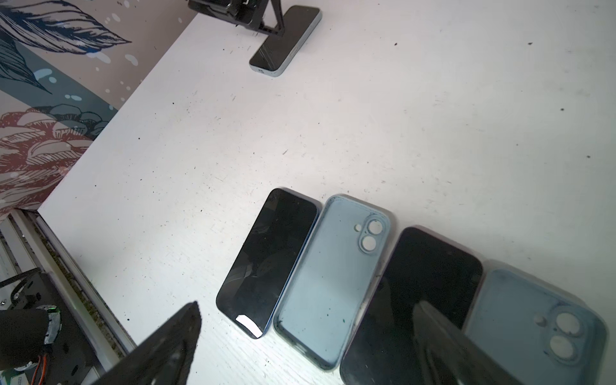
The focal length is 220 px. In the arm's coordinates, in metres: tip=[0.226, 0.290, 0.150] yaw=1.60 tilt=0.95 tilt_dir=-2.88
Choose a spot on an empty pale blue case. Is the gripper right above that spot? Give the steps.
Empty pale blue case: pixel (329, 283)
Spot straight below the gripper: (347, 305)
Gap right in the image ≈ -0.016 m
Gap up in the image ≈ 0.019 m
Image right, in the arm's axes = (cos(yaw), sin(yaw)) = (cos(1.60), sin(1.60)) = (-0.029, 1.000)
Image up, in the arm's axes = (-sin(yaw), cos(yaw)) = (-1.000, -0.029)
Move = gap right × image right + gap up × image up = -0.016 × (-0.029, 1.000) + 0.019 × (-1.000, -0.029) = (-0.019, -0.017) m
New position = tip + move = (0.226, 0.290) + (-0.019, -0.017) = (0.207, 0.273) m
Distance to move = √((-0.019)² + (-0.017)²) = 0.025 m
Lined up (within 0.02 m)? 0.025 ≥ 0.02, so no
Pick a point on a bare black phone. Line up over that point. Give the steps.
Bare black phone: pixel (266, 263)
Spot straight below the gripper: (347, 305)
Gap right in the image ≈ -0.087 m
Gap up in the image ≈ 0.040 m
Image right, in the arm's axes = (cos(yaw), sin(yaw)) = (cos(1.60), sin(1.60)) = (-0.029, 1.000)
Image up, in the arm's axes = (-sin(yaw), cos(yaw)) = (-1.000, -0.029)
Move = gap right × image right + gap up × image up = -0.087 × (-0.029, 1.000) + 0.040 × (-1.000, -0.029) = (-0.037, -0.088) m
New position = tip + move = (0.226, 0.290) + (-0.037, -0.088) = (0.189, 0.202) m
Distance to move = √((-0.037)² + (-0.088)²) = 0.095 m
Lined up to begin with (within 0.02 m)? 0.095 ≥ 0.02, so no
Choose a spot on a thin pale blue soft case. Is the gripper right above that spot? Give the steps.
Thin pale blue soft case: pixel (300, 47)
Spot straight below the gripper: (347, 305)
Gap right in the image ≈ -0.049 m
Gap up in the image ≈ 0.380 m
Image right, in the arm's axes = (cos(yaw), sin(yaw)) = (cos(1.60), sin(1.60)) = (-0.029, 1.000)
Image up, in the arm's axes = (-sin(yaw), cos(yaw)) = (-1.000, -0.029)
Move = gap right × image right + gap up × image up = -0.049 × (-0.029, 1.000) + 0.380 × (-1.000, -0.029) = (-0.379, -0.060) m
New position = tip + move = (0.226, 0.290) + (-0.379, -0.060) = (-0.153, 0.230) m
Distance to move = √((-0.379)² + (-0.060)²) = 0.384 m
Lined up (within 0.02 m)? 0.384 ≥ 0.02, so no
